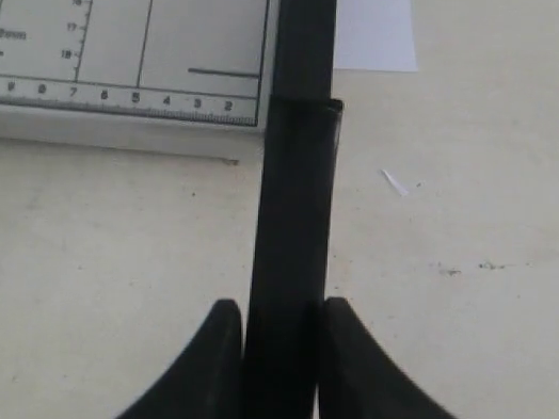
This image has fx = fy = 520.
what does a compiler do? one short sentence It translates source code into a form a computer can run, such as machine code.
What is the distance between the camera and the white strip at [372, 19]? 216 mm
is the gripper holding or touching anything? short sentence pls It seems to be gripping a long black bar that looks like a handle.
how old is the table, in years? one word Unknown
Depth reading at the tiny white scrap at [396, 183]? 200 mm
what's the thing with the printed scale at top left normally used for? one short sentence It looks like a paper trimmer base, normally used for measuring and cutting paper.
